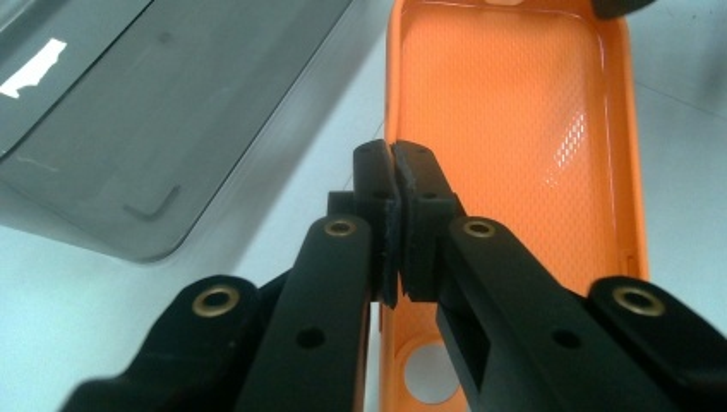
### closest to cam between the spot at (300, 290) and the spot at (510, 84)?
spot at (300, 290)

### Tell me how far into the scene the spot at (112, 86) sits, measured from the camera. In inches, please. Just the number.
8.1

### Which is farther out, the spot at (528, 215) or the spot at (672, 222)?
spot at (672, 222)

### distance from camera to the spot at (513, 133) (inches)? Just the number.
5.4

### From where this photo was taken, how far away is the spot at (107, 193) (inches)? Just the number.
7.2

